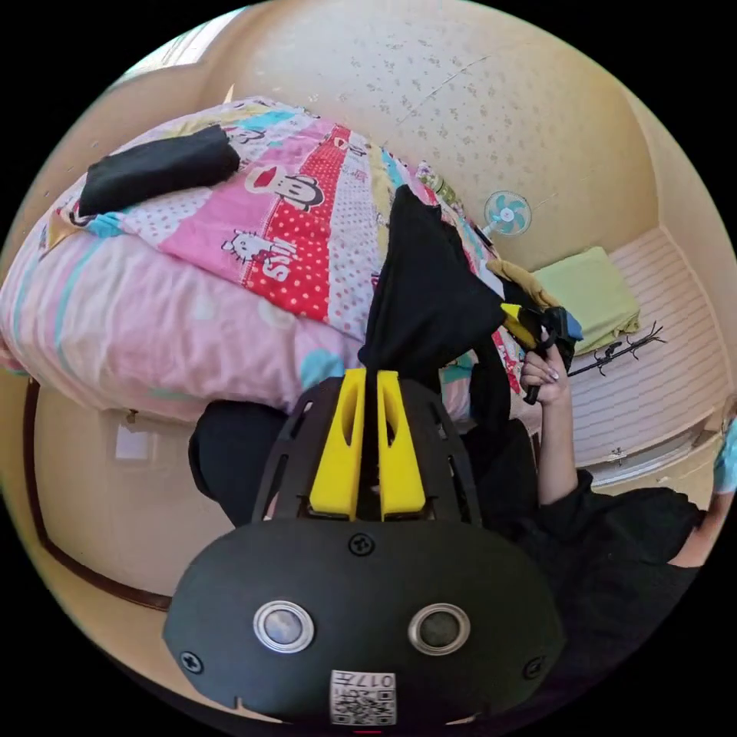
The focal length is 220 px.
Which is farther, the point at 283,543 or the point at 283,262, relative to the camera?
the point at 283,262

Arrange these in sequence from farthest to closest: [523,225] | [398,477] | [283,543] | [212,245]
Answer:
[523,225], [212,245], [398,477], [283,543]

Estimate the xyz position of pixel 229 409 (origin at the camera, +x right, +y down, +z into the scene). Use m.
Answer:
(-0.170, 0.038, 0.225)

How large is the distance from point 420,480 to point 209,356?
0.748 feet

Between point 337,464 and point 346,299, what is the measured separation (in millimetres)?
265

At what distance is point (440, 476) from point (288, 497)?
0.170 ft

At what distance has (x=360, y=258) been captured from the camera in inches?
14.08

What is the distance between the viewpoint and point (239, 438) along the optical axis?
209 millimetres

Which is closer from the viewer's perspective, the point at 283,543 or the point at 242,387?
the point at 283,543

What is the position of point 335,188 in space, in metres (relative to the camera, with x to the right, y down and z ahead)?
(-0.093, -0.477, 0.421)

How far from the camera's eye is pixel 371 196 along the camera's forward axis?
498 mm

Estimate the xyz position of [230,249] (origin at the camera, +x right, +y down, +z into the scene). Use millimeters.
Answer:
(-178, -162, 211)

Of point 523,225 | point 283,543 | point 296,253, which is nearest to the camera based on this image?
point 283,543

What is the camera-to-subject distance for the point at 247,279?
215 mm

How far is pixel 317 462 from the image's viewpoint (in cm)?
7.4

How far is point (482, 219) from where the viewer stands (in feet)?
4.354

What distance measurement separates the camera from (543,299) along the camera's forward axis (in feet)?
2.204

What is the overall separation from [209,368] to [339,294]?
0.194 m

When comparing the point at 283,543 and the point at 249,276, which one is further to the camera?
the point at 249,276

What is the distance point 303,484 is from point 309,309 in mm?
233

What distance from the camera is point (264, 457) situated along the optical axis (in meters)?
0.208

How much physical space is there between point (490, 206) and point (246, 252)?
175.1 cm

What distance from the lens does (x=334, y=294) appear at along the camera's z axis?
0.286 metres
